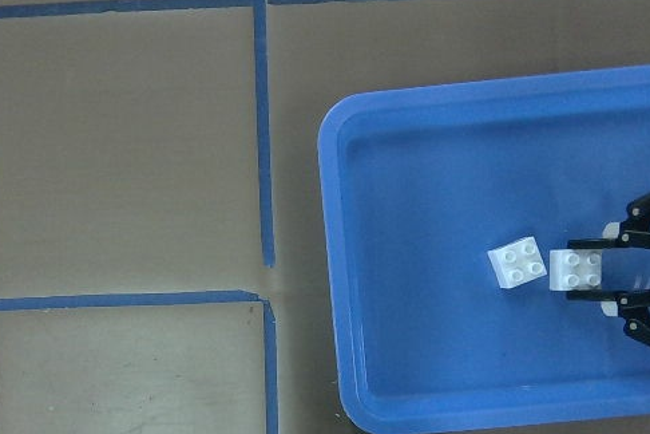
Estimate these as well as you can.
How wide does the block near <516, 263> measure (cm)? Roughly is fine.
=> roughly 4 centimeters
